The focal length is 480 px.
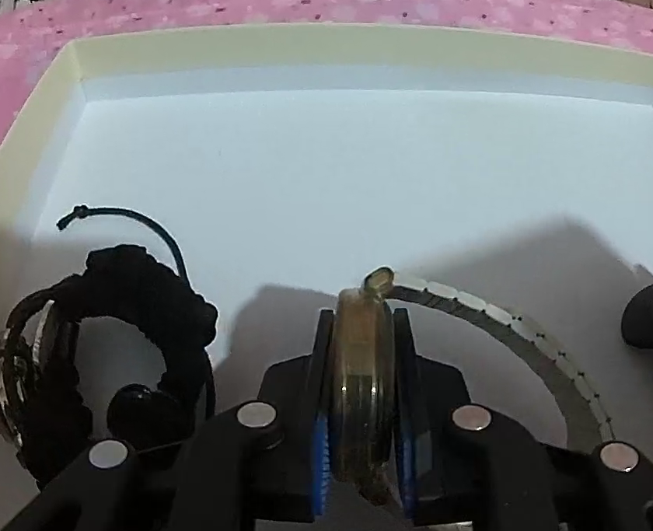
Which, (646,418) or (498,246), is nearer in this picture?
(646,418)

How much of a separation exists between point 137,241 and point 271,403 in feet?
0.30

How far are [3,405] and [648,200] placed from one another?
9.72 inches

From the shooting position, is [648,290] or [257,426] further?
[648,290]

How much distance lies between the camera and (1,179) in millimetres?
133

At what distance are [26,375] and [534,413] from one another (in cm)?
13.9

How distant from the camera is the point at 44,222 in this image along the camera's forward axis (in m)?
0.16

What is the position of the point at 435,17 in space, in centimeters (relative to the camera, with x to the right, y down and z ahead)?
(6.5, -14.8, 25.6)

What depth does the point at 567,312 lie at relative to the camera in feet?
0.48

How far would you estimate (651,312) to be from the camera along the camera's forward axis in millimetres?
124

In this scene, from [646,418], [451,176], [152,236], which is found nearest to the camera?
[646,418]

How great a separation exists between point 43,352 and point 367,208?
115mm

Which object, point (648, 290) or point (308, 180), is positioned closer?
point (648, 290)

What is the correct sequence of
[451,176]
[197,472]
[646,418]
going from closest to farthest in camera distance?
[197,472] → [646,418] → [451,176]

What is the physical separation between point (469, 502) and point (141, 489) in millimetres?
54

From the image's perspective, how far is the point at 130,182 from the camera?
0.559ft

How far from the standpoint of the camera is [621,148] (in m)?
0.20

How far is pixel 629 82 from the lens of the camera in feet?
0.69

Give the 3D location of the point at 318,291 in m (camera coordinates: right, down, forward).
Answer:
(-0.003, 0.008, 0.148)

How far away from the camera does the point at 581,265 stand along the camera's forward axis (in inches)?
6.15

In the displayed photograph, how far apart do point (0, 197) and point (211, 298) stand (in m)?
0.08

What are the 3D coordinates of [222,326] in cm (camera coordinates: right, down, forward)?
(-3.1, 1.8, 13.9)

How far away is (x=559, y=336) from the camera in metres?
0.14
